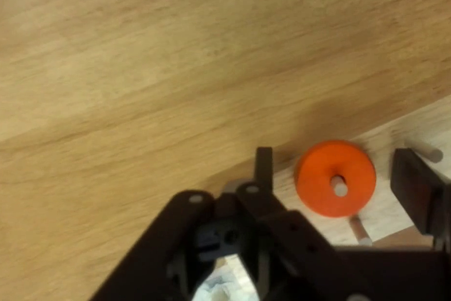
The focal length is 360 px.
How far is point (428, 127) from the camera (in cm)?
17.7
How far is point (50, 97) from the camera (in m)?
0.179
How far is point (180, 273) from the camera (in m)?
0.094
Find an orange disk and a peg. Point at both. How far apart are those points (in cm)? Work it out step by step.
Orange disk: at (315, 182), depth ≈ 16.2 cm
Peg: at (338, 188), depth ≈ 15.4 cm
Difference in the image plane ≈ 0.9 cm
Depth difference = 16.2 - 15.4 = 0.8 cm
Total distance = √(difference in the image plane² + depth difference²) = √(0.9² + 0.8²) = 1.2 cm
